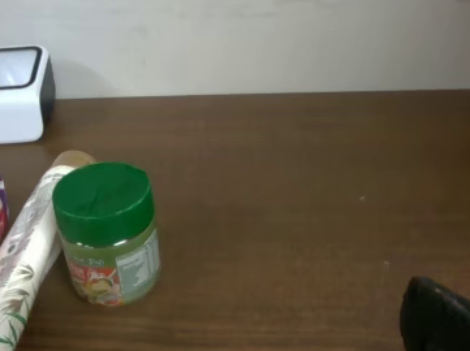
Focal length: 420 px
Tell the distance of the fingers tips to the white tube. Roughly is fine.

about 22 centimetres

